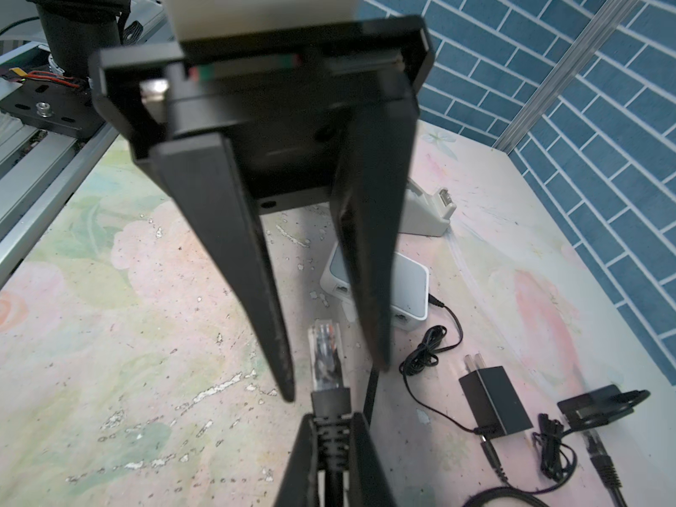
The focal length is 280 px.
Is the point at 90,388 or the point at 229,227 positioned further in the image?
the point at 90,388

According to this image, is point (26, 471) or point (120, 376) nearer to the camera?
point (26, 471)

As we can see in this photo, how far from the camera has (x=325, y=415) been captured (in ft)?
0.30

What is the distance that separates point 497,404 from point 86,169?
0.41 m

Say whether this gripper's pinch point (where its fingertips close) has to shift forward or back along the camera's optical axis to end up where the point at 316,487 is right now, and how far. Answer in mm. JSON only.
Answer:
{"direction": "back", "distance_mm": 25}

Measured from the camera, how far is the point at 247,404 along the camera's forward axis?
0.622ft

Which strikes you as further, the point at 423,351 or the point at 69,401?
the point at 423,351

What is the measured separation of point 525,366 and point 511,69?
0.62 m

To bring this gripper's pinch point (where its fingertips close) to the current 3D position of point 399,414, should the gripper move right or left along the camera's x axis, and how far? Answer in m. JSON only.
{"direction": "right", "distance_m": 0.053}

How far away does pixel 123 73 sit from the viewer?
0.08m

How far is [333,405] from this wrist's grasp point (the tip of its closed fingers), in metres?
0.008

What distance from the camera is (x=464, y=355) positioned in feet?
0.95

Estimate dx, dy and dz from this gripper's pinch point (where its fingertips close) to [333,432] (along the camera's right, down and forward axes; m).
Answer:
(0.002, -0.001, -0.003)

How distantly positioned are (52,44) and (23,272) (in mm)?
225

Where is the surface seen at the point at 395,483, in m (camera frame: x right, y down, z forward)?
(0.040, 0.150, 0.193)

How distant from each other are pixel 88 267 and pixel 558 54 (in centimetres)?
88.0

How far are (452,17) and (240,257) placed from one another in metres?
0.70

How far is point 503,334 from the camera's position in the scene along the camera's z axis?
327mm

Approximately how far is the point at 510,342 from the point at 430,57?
0.32 metres

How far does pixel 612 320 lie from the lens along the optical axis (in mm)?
434

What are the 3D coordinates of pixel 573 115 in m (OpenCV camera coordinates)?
(0.498, -0.273, 0.631)

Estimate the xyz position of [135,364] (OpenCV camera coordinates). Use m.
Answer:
(-0.133, 0.068, 0.180)

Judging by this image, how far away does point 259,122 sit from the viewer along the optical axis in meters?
0.08

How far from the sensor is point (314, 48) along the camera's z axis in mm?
84

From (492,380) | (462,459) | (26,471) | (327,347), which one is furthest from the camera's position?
(492,380)

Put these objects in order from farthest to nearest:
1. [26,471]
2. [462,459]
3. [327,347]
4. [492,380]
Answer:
1. [492,380]
2. [462,459]
3. [26,471]
4. [327,347]

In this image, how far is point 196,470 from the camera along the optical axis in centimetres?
16.0
